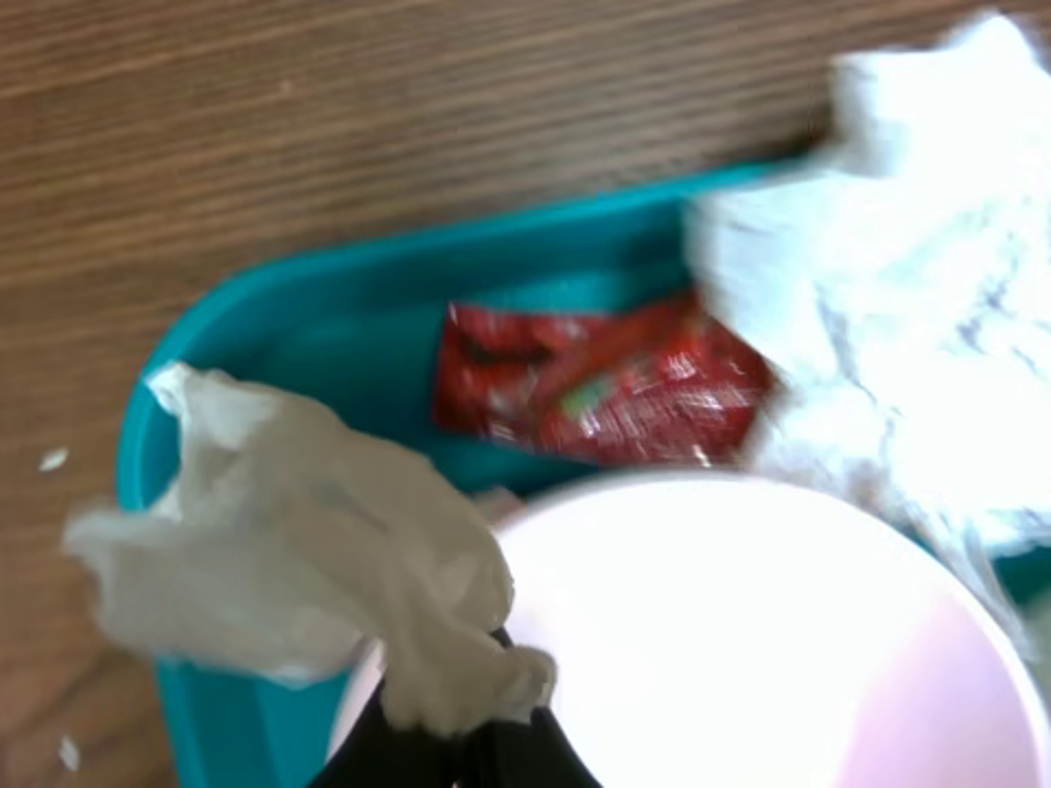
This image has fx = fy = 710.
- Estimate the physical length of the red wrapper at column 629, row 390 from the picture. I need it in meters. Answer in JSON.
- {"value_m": 0.067}
